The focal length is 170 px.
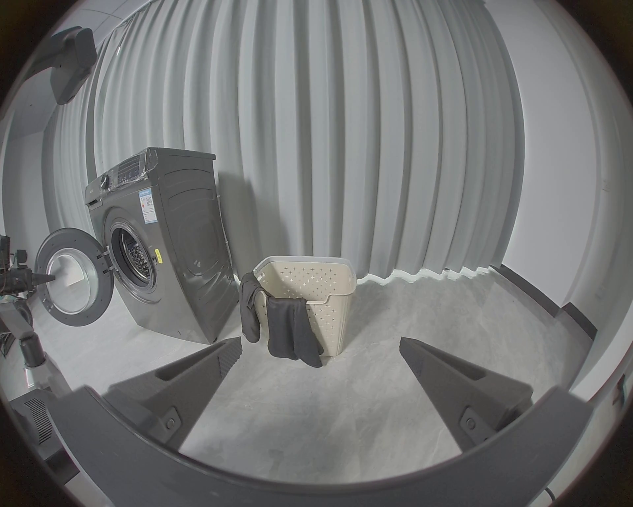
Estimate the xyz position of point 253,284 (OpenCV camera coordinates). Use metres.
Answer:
(-0.209, 0.103, 0.539)

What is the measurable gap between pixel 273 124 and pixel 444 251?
1.42m

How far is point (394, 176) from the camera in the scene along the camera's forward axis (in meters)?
0.90

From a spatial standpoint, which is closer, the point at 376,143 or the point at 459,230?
the point at 376,143

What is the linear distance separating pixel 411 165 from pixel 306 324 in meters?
1.06

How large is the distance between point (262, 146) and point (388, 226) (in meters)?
0.89

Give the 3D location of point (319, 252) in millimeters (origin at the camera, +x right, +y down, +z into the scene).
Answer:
(18, -8, 1119)

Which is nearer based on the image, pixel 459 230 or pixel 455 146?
pixel 455 146

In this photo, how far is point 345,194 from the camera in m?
0.99

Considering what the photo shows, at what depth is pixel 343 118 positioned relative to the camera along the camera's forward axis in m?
0.80

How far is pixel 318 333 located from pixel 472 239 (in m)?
1.36

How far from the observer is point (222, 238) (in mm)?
828

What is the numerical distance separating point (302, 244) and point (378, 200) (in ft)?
1.80

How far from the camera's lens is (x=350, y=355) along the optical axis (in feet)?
2.18

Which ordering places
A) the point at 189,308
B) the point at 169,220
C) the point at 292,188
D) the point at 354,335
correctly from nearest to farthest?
the point at 169,220, the point at 189,308, the point at 354,335, the point at 292,188

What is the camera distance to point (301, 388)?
0.54m

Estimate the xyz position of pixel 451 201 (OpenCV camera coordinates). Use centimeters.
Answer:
(90.3, -34.8, 93.5)

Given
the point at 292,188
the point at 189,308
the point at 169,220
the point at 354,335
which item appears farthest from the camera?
the point at 292,188

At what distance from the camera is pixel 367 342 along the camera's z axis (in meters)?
0.72

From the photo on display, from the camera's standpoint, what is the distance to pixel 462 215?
38.56 inches

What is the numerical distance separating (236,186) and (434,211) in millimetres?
1292

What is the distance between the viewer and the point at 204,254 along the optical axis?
67.7 centimetres
